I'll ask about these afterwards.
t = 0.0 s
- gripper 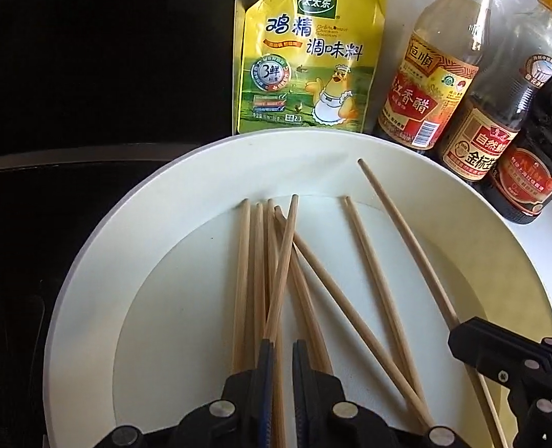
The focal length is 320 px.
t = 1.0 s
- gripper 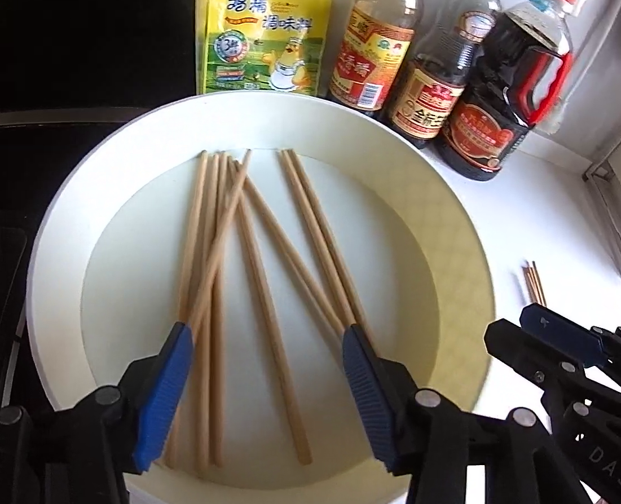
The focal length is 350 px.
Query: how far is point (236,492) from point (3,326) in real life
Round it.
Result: They're about 8 in apart.
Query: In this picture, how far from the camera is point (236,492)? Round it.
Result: Around 6 in.
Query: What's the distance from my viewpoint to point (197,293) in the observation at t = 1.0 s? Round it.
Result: 9 in.
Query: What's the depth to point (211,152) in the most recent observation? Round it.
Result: Depth: 11 in.
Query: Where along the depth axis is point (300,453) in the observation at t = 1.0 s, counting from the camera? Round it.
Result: That's 7 in.
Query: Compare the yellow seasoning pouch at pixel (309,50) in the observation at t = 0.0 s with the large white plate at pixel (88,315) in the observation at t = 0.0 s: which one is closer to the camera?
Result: Looks like the large white plate.
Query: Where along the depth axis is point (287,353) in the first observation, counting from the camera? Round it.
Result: 7 in from the camera.
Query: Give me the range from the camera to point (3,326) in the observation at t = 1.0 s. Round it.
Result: It's 7 in away.
